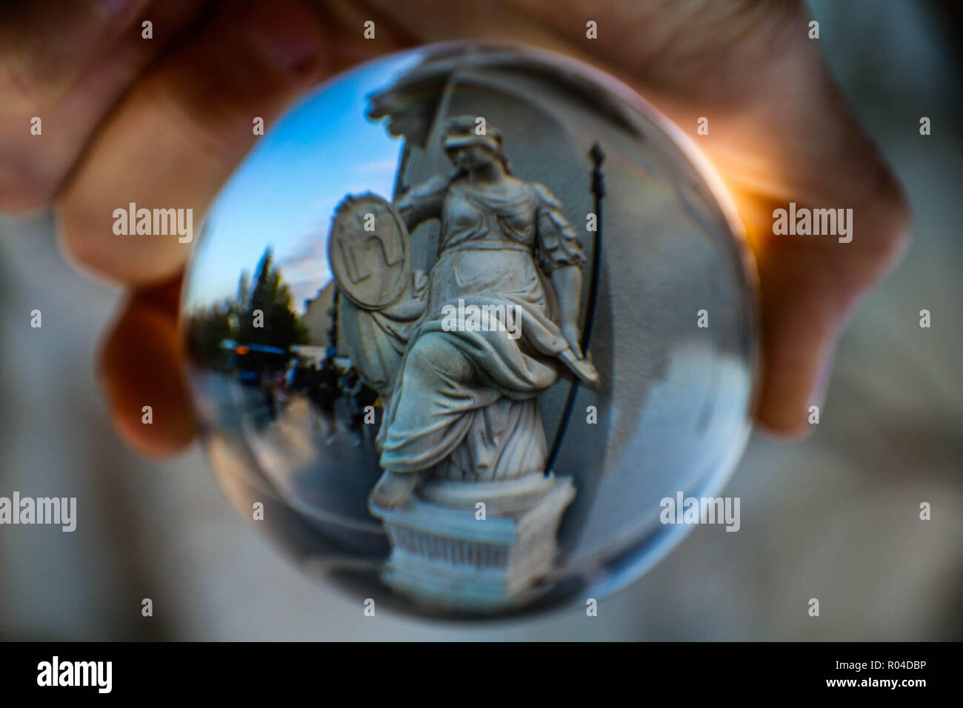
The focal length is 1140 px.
Prompt: The crystal ball at <471, 332> — how wide is it in reality in millimetres?
Response: 80

Prompt: How far away from the viewer does the crystal ball at <471, 332> sit in millimetres?
Response: 146

